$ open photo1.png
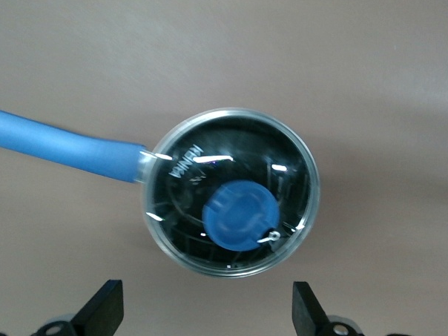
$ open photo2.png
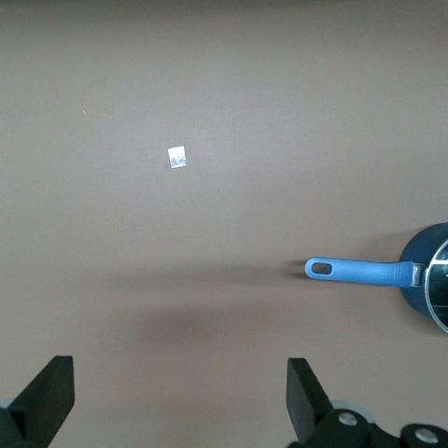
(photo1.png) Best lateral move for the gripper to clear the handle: right.
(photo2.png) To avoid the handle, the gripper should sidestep left.
